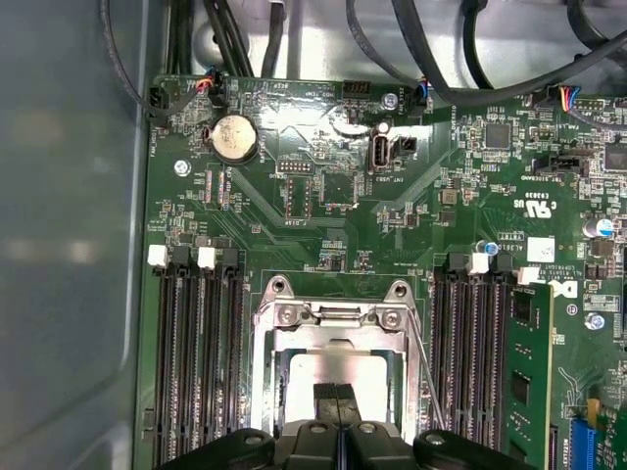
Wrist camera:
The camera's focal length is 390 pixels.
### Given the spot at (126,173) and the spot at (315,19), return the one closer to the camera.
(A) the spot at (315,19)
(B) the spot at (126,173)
(B)

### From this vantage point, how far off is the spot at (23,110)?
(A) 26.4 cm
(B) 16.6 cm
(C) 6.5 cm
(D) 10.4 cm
(D)

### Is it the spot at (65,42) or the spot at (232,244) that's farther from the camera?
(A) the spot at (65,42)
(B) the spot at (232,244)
(B)

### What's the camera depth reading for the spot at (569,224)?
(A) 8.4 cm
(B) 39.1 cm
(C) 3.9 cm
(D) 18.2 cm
(D)

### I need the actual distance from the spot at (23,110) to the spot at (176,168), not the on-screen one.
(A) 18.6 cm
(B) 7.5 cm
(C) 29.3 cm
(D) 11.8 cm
(B)

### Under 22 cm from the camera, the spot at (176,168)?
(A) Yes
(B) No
(A)

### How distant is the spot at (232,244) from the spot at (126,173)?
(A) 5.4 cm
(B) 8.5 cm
(A)

